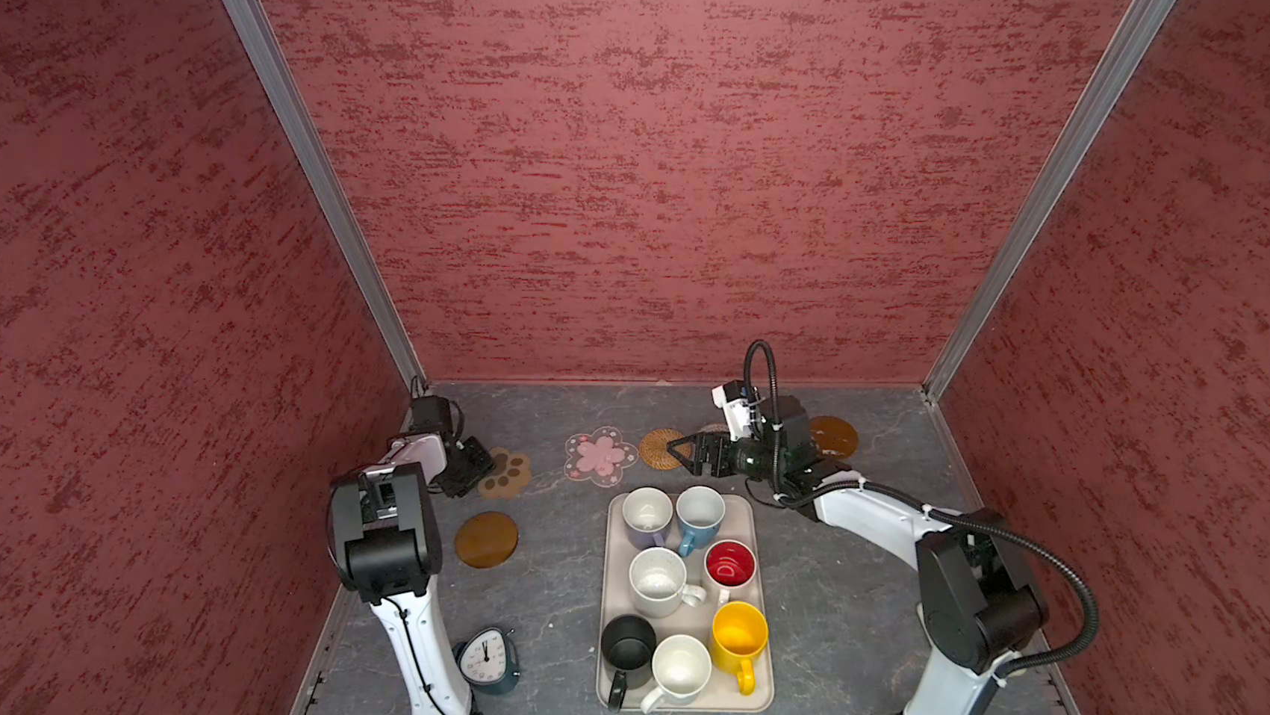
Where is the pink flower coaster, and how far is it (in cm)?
(600, 456), 111.3 cm
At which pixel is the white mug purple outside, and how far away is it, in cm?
(647, 512), 98.9 cm
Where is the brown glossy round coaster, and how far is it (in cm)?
(832, 435), 113.6 cm
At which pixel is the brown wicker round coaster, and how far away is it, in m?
(654, 450), 1.114 m
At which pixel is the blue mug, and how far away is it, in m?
(701, 510), 0.957 m
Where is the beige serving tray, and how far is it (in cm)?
(682, 622), 88.8 cm
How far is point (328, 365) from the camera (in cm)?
94.4
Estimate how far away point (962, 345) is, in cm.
115.8
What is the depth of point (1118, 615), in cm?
78.0
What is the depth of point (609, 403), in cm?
121.6
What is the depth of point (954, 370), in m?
1.20
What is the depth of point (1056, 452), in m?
0.90
